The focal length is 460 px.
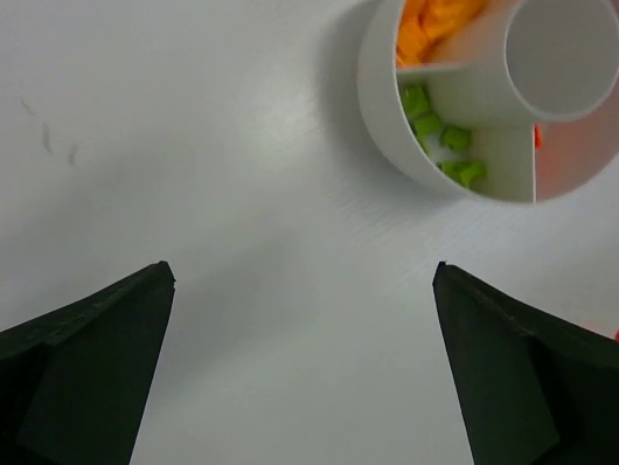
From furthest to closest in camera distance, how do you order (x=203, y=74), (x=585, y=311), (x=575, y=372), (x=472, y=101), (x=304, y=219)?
(x=585, y=311) > (x=304, y=219) > (x=203, y=74) > (x=472, y=101) > (x=575, y=372)

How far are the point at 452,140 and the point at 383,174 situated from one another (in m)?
0.052

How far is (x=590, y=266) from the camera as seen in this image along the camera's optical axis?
0.359m

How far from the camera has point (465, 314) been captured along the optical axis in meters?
0.119

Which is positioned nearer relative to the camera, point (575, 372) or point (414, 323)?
point (575, 372)

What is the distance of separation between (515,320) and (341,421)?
0.280m

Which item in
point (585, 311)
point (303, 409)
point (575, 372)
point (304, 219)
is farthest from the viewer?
point (585, 311)

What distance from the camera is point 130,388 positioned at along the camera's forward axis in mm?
121

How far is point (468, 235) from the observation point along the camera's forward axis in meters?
0.336

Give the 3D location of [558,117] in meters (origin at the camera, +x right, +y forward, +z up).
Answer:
(0.116, 0.207, 0.054)

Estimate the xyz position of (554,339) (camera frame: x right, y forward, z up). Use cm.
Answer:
(4.5, 8.3, -2.0)

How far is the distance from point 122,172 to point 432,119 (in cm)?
19.8

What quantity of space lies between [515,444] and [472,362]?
2.6cm

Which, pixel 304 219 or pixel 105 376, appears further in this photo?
pixel 304 219

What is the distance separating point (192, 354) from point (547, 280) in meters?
0.273

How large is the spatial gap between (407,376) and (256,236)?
0.517ft

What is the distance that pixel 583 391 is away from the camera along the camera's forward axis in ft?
0.215

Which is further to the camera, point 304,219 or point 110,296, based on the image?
point 304,219

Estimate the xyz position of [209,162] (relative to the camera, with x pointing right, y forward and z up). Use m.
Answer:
(-0.064, 0.296, 0.045)

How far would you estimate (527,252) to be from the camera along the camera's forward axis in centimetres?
34.7

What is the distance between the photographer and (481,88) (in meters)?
0.222

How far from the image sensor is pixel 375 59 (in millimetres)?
240

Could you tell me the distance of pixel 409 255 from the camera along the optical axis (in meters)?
0.331
